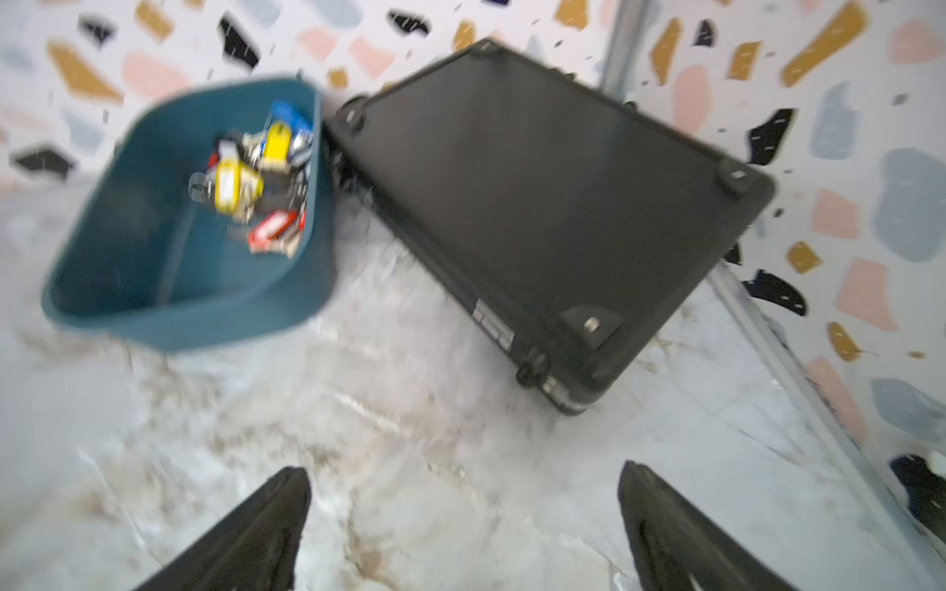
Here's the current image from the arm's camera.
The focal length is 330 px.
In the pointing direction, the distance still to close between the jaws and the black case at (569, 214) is 0.149 metres.
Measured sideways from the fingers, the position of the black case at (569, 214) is 0.064 metres right.
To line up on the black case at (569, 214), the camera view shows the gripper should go up.
